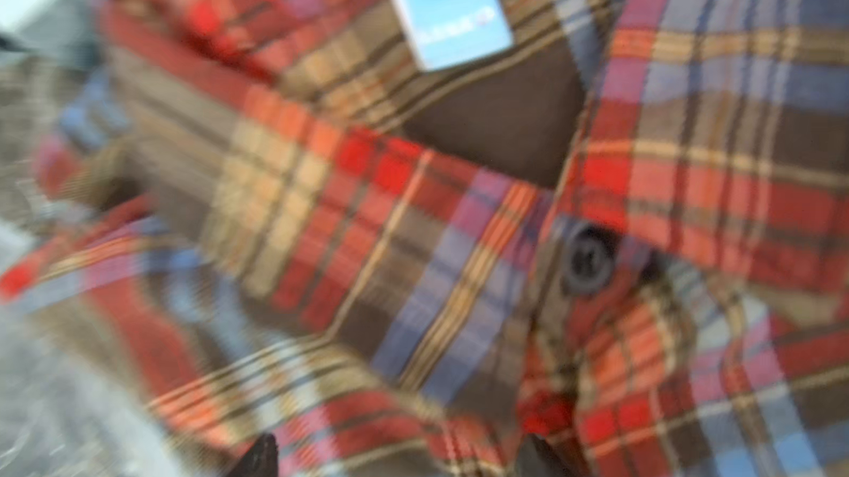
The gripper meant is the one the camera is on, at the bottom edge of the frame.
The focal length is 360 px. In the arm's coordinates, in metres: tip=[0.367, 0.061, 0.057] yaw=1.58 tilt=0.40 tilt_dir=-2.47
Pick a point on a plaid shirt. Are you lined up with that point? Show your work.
Plaid shirt: at (758, 54)
Going straight down, the gripper lands at: (410, 420)
Gap right in the picture ≈ 0.071 m
Gap up in the picture ≈ 0.089 m
Picture right, in the arm's axes = (cos(yaw), sin(yaw)) = (cos(1.58), sin(1.58)) = (-0.009, 1.000)
Picture up, in the arm's axes = (-sin(yaw), cos(yaw)) = (-1.000, -0.009)
Move = gap right × picture right + gap up × picture up = 0.071 × (-0.009, 1.000) + 0.089 × (-1.000, -0.009) = (-0.090, 0.070) m
New position = tip + move = (0.367, 0.061) + (-0.090, 0.070) = (0.277, 0.131) m
Distance to move = √((-0.090)² + 0.070²) = 0.114 m
Lined up (within 0.02 m)? 0.114 ≥ 0.02, so no
